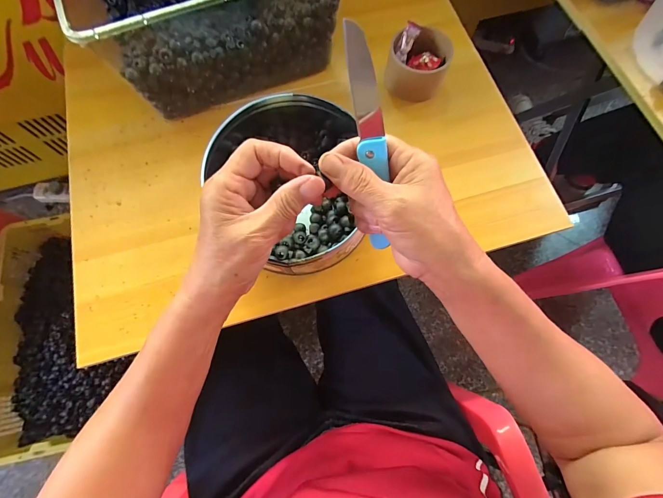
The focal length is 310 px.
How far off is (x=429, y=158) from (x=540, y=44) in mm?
1306

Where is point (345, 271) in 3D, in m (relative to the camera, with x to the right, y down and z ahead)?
(0.017, 0.027, 0.375)

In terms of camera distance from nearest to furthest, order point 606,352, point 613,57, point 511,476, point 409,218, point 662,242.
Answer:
point 409,218 < point 511,476 < point 613,57 < point 662,242 < point 606,352

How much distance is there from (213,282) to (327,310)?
34.5 cm

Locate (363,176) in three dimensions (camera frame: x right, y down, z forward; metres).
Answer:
(0.022, -0.051, 0.220)

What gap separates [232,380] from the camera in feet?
1.456

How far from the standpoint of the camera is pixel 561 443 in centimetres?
26.6

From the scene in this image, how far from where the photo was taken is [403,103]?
44.0 centimetres

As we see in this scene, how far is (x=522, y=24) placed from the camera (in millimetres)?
1130

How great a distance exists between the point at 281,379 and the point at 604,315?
925 mm

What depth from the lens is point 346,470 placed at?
321 millimetres

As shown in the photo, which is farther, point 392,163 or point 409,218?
point 392,163

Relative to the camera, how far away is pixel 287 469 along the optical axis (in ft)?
1.170

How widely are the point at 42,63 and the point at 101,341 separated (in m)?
0.596

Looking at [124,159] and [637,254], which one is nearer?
[124,159]

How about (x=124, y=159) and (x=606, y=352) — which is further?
(x=606, y=352)

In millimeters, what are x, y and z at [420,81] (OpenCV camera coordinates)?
(120, -225, 419)

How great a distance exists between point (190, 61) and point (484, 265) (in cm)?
37.9

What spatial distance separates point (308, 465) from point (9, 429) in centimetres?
67.1

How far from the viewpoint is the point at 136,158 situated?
409mm

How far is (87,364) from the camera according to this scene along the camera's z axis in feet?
1.112

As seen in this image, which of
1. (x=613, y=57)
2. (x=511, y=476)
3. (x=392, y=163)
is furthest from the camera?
(x=613, y=57)

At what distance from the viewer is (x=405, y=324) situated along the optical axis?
0.492 m
